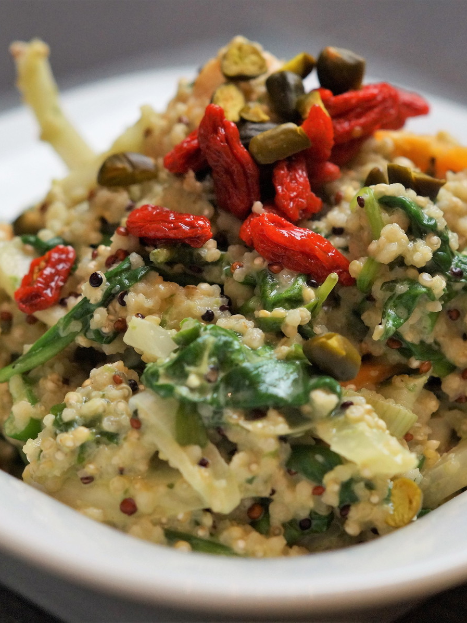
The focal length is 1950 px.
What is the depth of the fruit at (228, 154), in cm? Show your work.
Endpoints: (209, 103), (246, 216)
True size ≈ 2.2 cm
Apparent size = √((246 - 209)² + (216 - 103)²) = 119 px
Depth = focal length · true size / apparent size = 1950 · 2.2 / 119 = 36.1 cm
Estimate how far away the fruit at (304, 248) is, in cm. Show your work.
Endpoints: (240, 227), (355, 280)
True size ≈ 2.3 cm
Apparent size = √((355 - 240)² + (280 - 227)²) = 127 px
Depth = focal length · true size / apparent size = 1950 · 2.3 / 127 = 35.3 cm
